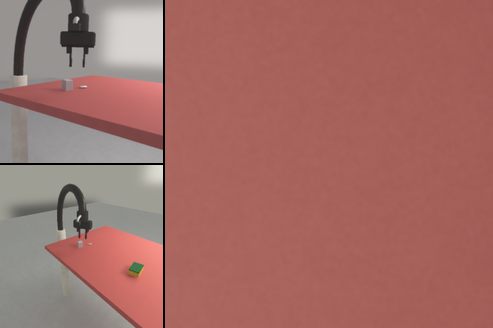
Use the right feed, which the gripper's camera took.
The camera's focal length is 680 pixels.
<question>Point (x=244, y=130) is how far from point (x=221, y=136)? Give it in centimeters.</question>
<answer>0.8 cm</answer>
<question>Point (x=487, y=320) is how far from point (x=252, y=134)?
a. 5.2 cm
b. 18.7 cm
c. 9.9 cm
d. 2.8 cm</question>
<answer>c.</answer>
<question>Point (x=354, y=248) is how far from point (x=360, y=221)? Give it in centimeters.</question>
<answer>0.9 cm</answer>
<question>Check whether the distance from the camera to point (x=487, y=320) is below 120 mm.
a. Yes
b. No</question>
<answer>b.</answer>
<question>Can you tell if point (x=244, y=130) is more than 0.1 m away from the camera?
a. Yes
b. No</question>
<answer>a.</answer>
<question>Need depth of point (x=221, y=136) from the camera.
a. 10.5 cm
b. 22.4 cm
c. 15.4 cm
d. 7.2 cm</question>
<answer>b.</answer>
